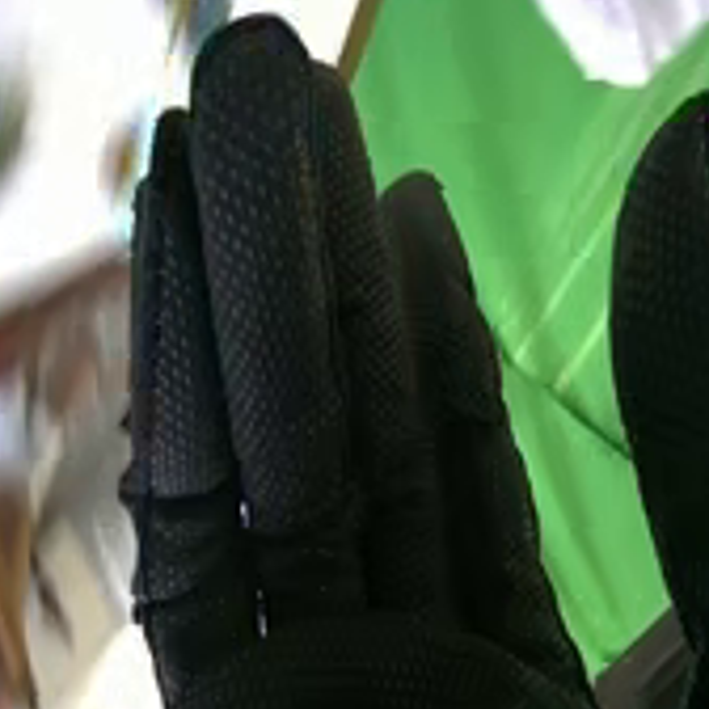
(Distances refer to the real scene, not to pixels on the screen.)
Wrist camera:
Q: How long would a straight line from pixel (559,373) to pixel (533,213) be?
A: 26.6 centimeters.
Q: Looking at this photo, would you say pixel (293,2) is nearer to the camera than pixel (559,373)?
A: Yes.
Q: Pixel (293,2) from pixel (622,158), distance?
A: 101.2 centimeters.
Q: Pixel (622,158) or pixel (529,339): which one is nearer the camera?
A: Pixel (622,158).
